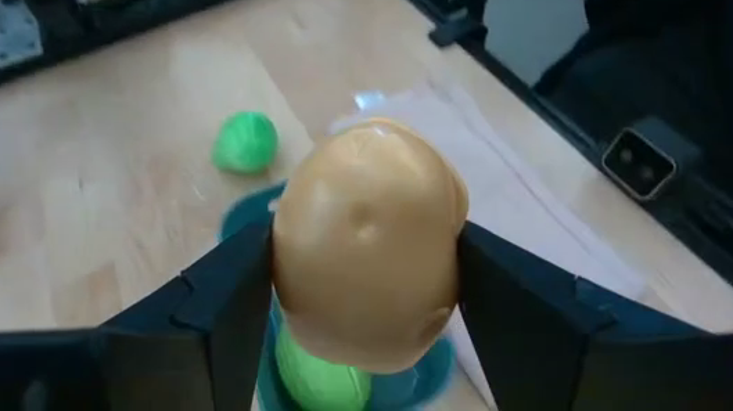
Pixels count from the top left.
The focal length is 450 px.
From where the picture was taken, the green ball located at (245, 145) is about 0.359m away.
For the green ball located at (245, 145), the width is 0.052m.
